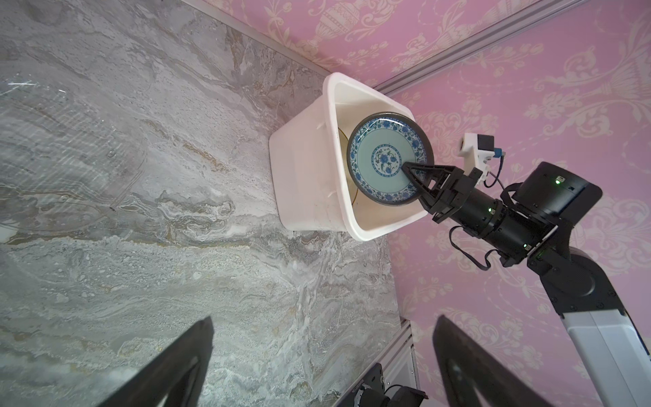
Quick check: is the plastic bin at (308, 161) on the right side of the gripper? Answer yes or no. no
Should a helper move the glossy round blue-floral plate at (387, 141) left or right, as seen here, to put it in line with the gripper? left
